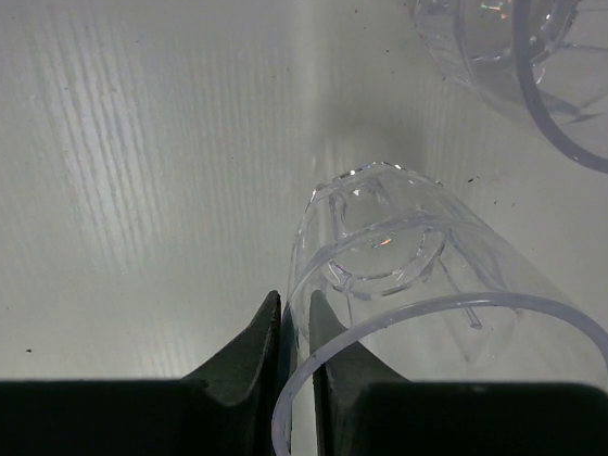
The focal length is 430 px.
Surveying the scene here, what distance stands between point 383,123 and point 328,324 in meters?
0.105

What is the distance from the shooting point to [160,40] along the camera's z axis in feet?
0.522

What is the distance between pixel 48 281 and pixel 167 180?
0.079 m

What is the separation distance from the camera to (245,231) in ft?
0.649

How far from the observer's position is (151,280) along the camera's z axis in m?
0.204

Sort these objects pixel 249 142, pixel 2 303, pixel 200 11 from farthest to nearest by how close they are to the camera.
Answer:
pixel 2 303 → pixel 249 142 → pixel 200 11

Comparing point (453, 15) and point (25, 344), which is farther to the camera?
point (25, 344)

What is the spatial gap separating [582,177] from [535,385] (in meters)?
0.209

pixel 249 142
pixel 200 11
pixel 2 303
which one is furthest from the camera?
pixel 2 303

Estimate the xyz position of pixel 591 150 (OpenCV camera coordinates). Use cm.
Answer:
(7.0, -1.9, 10.3)

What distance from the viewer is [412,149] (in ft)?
0.619

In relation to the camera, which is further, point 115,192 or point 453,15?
point 115,192

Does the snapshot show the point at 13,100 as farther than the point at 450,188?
No

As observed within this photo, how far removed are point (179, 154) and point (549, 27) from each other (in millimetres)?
159

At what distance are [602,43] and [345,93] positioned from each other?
108 millimetres

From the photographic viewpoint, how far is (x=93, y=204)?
0.604 ft

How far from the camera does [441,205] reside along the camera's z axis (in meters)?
0.194

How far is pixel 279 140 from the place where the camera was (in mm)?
181

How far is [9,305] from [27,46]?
0.399 feet

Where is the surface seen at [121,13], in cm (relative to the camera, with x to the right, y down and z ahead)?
(-6.6, -7.7, 15.4)

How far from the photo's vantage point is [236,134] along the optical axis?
178 millimetres

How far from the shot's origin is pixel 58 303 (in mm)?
204

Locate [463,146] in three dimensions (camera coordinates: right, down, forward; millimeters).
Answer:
(71, -36, 191)
